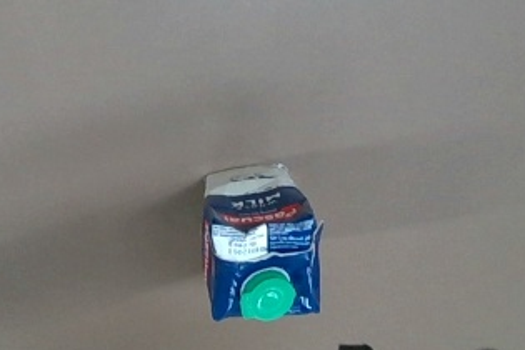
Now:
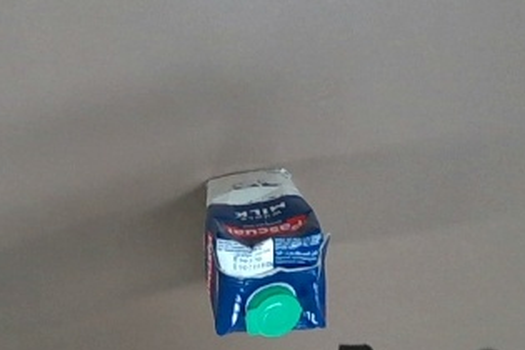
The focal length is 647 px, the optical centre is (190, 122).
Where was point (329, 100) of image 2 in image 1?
[324, 96]
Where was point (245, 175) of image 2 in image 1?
[243, 170]
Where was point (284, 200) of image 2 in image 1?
[279, 191]
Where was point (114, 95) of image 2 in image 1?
[114, 92]
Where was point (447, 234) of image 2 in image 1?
[442, 227]
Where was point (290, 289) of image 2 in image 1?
[284, 273]
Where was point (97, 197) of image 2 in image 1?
[98, 192]
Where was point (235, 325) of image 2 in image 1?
[231, 310]
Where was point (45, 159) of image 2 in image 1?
[47, 155]
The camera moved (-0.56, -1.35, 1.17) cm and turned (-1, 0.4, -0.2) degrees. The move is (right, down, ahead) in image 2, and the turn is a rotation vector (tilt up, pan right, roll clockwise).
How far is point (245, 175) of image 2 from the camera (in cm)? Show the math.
Match in image 1: (243, 170)
Lens distortion: small
Without the rotation = (243, 170) rotated by (1, -0.4, 0.2) degrees = (238, 159)
Shift in y = 159 - 175 = -16 px
Pixels from centre = 159 - 122 = 37 px
Depth = (focal length * move down - pixels from centre * move ahead) / shift = (647 * (-1.35) - 37 * 1.17) / (-16) = (-873.45 - 43.29) / (-16) = -916.74 / (-16) = 57.3 cm
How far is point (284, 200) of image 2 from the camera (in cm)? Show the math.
Match in image 1: (279, 191)
Lens distortion: small
Without the rotation = (279, 191) rotated by (1, -0.4, 0.2) degrees = (274, 180)
Shift in y = 180 - 200 = -20 px
Pixels from centre = 180 - 122 = 58 px
Depth = (focal length * move down - pixels from centre * move ahead) / shift = (647 * (-1.35) - 58 * 1.17) / (-20) = (-873.45 - 67.86) / (-20) = -941.31 / (-20) = 47.1 cm
